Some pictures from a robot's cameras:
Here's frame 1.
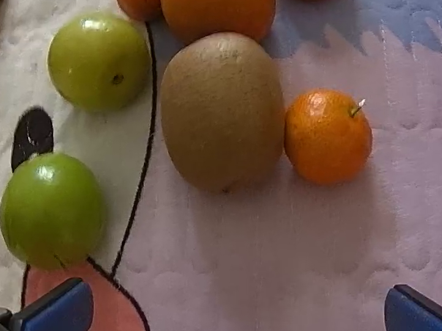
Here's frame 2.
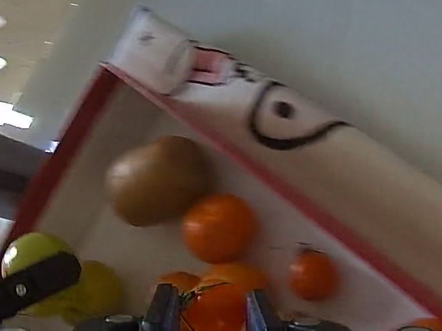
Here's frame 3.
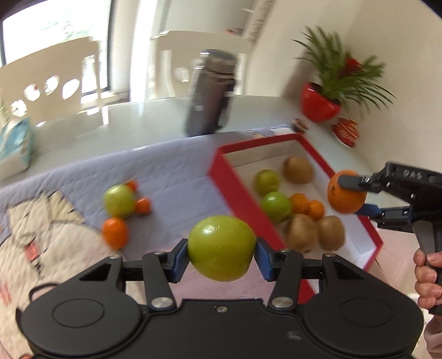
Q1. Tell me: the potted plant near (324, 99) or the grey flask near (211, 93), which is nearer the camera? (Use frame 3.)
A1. Looking at the potted plant near (324, 99) and the grey flask near (211, 93), the camera sits closer to the grey flask.

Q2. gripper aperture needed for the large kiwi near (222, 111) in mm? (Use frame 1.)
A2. A gripper closing on the large kiwi near (222, 111) needs an opening of about 49mm.

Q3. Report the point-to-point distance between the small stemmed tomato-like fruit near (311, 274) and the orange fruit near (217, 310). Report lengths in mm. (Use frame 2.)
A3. Measured in 3D, the distance from the small stemmed tomato-like fruit near (311, 274) to the orange fruit near (217, 310) is 51mm.

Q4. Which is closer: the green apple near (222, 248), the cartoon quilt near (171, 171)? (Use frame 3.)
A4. Comparing how far the green apple near (222, 248) and the cartoon quilt near (171, 171) are from the camera, the nearer is the green apple.

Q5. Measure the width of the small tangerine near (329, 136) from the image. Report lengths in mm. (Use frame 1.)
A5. The breadth of the small tangerine near (329, 136) is about 36mm.

